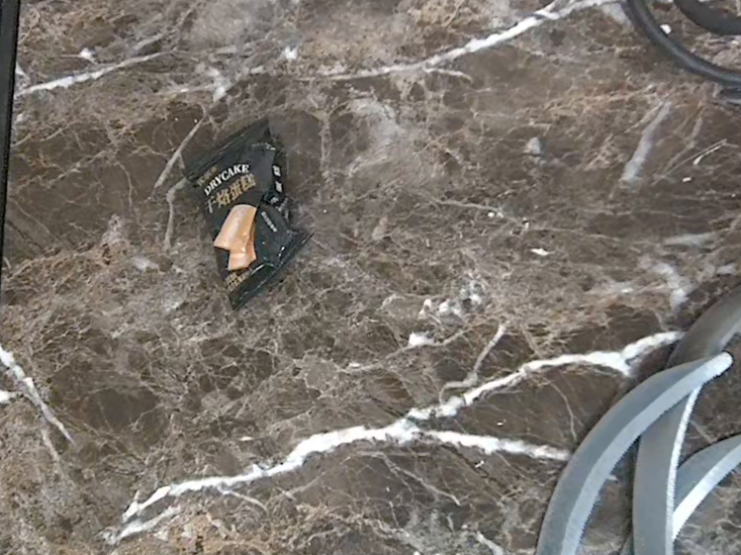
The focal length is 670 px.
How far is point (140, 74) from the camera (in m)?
0.384
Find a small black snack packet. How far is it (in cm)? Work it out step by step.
Pixel: (236, 178)
Opposite edges: (226, 141), (273, 283)
Span in the image = √((273 − 226)² + (283 − 141)²) = 150 px
Physical span ≈ 7.4 cm
Depth = focal length × physical span ÷ span in the image = 670 × 7.4 ÷ 150 = 33.1 cm
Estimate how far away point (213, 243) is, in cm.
34.9
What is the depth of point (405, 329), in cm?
31.9
